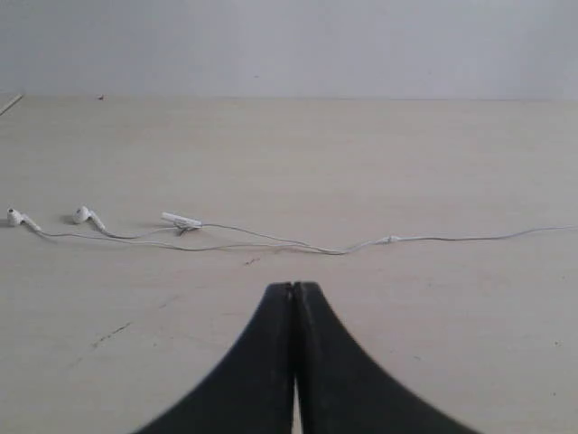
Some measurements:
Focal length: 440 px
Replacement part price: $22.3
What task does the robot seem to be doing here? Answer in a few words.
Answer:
Handling a cable on a table
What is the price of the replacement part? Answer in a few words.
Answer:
$22.3
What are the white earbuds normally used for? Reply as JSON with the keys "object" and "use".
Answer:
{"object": "earbuds", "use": "listening to audio"}
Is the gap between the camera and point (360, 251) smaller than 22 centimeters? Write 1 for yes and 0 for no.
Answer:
0
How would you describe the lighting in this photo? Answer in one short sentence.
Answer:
The lighting is soft and fairly even, with no harsh shadows.
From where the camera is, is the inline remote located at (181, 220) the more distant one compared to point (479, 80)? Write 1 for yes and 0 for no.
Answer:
0
